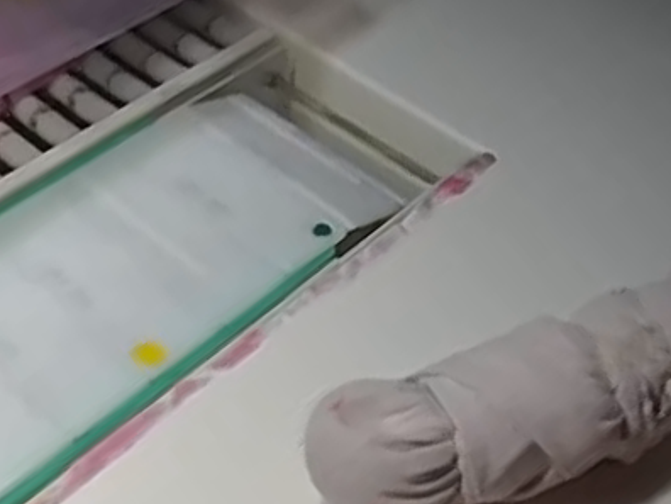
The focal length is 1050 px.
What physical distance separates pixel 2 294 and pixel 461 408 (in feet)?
0.641

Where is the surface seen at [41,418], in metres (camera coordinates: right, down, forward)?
(-0.110, 0.062, 0.390)

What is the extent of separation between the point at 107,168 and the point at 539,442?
237mm

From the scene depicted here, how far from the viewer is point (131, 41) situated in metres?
0.561

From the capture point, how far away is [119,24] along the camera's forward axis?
41.3cm

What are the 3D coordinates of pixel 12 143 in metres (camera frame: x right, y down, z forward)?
(-0.157, -0.053, 0.504)

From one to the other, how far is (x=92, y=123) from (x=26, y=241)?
0.319ft

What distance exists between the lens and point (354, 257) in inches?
18.59

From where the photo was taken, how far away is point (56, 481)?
1.254 ft

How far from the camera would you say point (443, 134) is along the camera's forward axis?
1.746 ft

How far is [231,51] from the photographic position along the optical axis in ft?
1.802

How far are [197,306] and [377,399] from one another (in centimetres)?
10.2

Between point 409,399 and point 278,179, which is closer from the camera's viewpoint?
point 409,399

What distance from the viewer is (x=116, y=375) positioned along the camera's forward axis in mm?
406

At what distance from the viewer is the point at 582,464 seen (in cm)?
36.9

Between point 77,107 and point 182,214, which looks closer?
point 182,214

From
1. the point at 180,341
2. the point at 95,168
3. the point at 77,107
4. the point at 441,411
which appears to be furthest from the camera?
the point at 77,107

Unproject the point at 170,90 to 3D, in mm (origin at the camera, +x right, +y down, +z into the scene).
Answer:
(-85, -82, 534)

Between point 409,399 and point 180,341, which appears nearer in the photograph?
point 409,399

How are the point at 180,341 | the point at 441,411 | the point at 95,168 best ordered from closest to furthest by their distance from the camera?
the point at 441,411 < the point at 180,341 < the point at 95,168

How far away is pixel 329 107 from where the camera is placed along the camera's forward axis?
0.565m

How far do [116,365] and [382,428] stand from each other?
4.57 inches

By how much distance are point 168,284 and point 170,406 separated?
0.180 ft
